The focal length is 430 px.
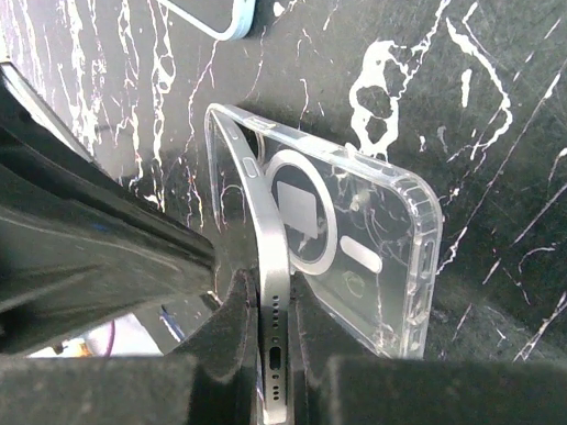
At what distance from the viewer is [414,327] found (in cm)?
17.5

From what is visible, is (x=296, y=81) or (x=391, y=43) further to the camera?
(x=296, y=81)

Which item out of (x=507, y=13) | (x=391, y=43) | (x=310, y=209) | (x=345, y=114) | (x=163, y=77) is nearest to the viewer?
(x=507, y=13)

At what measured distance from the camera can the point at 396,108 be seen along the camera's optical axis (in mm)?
158

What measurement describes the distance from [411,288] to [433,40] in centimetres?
8.8

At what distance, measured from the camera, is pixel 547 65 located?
4.67 inches

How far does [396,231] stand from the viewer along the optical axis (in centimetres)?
17.0

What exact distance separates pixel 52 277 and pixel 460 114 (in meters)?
0.142

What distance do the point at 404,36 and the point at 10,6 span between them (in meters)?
0.505

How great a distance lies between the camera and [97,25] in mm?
325

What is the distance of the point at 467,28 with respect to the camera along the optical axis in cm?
13.2

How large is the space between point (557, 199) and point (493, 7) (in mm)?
59

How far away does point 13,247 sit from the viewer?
5.07 inches

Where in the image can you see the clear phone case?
[369, 243]

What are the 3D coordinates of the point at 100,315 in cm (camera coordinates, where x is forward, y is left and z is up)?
(15.3, 6.6, -3.7)

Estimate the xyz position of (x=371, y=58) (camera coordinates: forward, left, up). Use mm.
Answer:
(159, -32, 56)

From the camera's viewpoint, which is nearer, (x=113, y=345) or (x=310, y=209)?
(x=310, y=209)

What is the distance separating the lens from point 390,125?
0.161 metres
